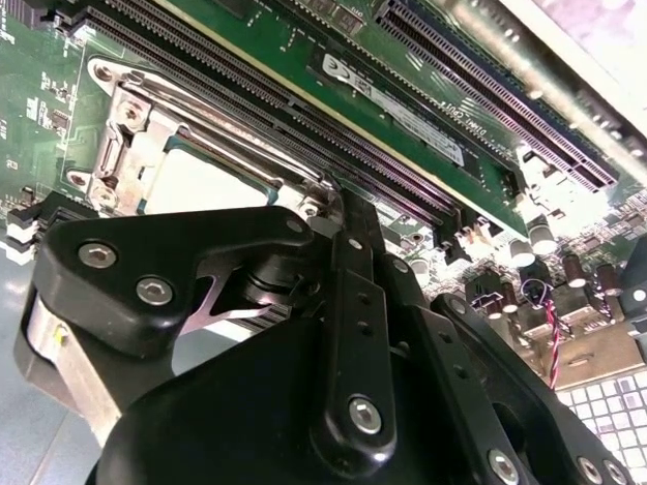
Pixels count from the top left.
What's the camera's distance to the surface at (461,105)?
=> around 123 millimeters
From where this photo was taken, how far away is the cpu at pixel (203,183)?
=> around 148 millimeters
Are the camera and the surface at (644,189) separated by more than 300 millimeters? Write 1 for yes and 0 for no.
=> 0
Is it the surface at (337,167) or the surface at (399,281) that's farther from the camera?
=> the surface at (337,167)
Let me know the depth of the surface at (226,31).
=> around 84 millimeters
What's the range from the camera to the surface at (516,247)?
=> around 159 millimeters
